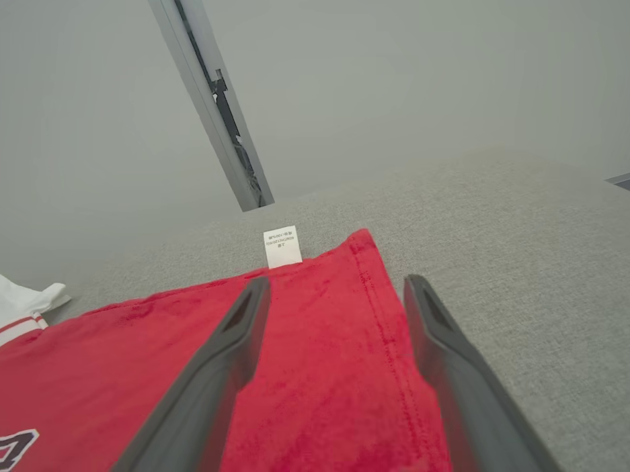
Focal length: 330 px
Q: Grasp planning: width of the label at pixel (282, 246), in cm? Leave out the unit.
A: 2.5
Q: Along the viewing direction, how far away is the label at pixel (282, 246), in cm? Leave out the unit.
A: 24.5
